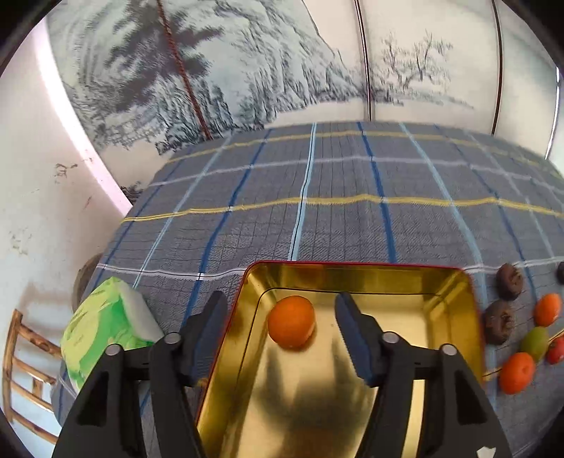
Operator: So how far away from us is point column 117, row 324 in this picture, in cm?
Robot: 14.2 cm.
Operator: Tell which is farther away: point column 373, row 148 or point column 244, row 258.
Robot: Point column 373, row 148.
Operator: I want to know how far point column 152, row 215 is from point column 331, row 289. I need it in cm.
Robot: 32.6 cm.
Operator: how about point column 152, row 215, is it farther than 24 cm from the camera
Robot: Yes.
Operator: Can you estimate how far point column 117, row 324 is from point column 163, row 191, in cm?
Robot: 31.4 cm.
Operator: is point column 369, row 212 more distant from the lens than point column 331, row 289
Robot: Yes.
